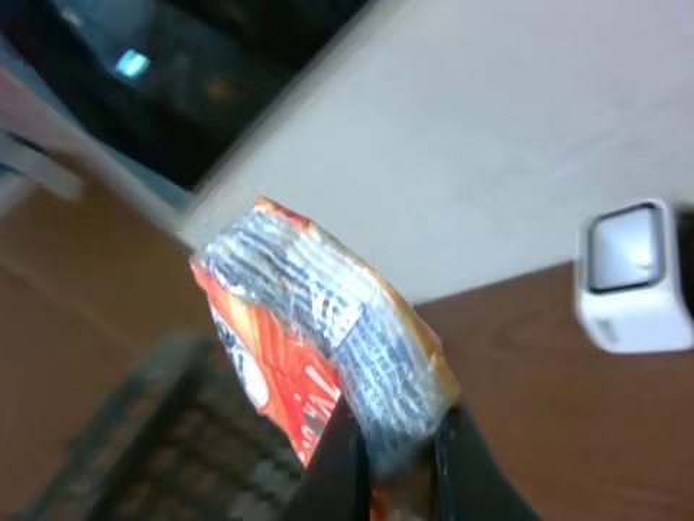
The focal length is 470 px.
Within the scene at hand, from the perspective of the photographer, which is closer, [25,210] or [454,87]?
[454,87]

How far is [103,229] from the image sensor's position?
0.92m

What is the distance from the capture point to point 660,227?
378 millimetres

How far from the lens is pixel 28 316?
0.82 meters

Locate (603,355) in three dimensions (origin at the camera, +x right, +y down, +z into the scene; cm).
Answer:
(24.9, 9.2, 43.4)

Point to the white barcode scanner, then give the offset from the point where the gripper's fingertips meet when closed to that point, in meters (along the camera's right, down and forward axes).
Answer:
(638,278), offset (0.240, -0.019, 0.283)

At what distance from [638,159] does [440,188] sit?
22.2cm

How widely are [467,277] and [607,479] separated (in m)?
0.36

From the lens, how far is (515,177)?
513 millimetres

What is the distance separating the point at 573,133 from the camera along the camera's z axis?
0.44 m

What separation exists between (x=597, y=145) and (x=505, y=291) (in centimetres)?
23.8

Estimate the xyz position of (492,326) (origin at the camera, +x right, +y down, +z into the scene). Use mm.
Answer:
(187, 85, 590)

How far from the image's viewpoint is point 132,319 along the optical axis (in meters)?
0.90

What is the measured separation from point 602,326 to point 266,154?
1.616 feet

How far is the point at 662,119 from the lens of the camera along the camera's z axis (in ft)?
1.30

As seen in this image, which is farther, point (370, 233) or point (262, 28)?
point (370, 233)

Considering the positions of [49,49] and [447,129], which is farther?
[49,49]

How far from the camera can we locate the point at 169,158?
0.89m
